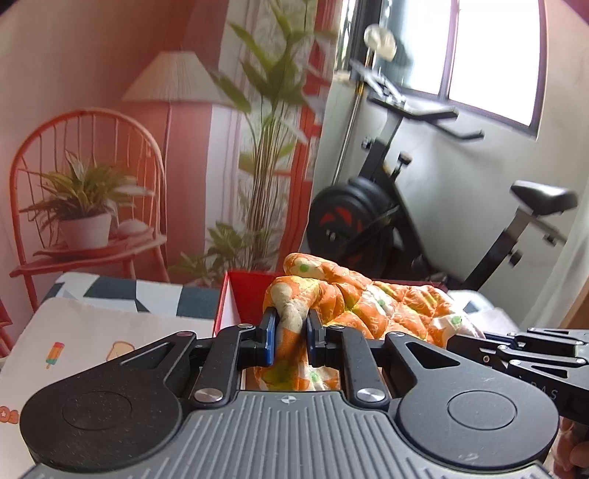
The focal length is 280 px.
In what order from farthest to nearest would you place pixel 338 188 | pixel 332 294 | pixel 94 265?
1. pixel 338 188
2. pixel 94 265
3. pixel 332 294

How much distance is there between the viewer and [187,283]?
2.677 feet

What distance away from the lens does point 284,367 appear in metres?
0.13

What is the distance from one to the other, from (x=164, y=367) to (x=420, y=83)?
5.218ft

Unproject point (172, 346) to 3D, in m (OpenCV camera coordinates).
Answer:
(-0.041, 0.034, 0.087)

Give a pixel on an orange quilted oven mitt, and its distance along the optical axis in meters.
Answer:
(368,302), 0.197 meters

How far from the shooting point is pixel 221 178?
0.72 m

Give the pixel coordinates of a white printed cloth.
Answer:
[92, 339]

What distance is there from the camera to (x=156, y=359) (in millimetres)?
79

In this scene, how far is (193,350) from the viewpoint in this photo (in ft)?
0.29

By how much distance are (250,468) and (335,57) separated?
963 mm

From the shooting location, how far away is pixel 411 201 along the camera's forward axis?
122.1 centimetres

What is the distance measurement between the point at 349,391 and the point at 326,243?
4.007 ft

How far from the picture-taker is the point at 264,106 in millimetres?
685

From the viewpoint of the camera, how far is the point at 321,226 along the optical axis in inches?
50.50

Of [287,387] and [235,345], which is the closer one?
[235,345]

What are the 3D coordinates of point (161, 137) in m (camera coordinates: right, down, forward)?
(-0.303, -0.264, 0.564)

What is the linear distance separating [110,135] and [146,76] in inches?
6.11

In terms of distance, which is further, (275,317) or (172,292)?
(172,292)
